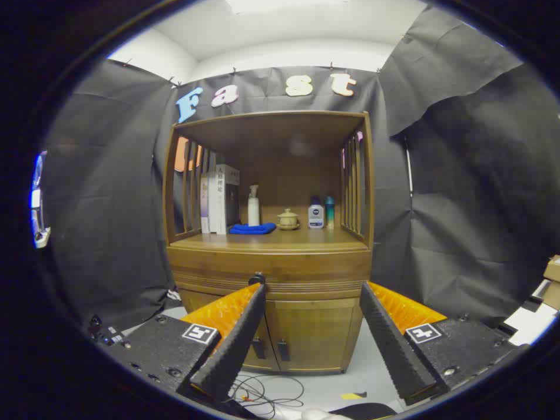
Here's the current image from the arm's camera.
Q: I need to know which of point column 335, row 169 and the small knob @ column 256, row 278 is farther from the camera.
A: point column 335, row 169
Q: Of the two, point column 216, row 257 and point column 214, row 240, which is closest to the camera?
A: point column 216, row 257
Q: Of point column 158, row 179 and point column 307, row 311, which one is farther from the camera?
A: point column 158, row 179
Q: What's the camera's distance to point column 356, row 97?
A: 102.3 centimetres
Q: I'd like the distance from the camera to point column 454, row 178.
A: 56.8 centimetres
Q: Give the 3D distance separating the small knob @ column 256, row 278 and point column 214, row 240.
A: 22.5 centimetres
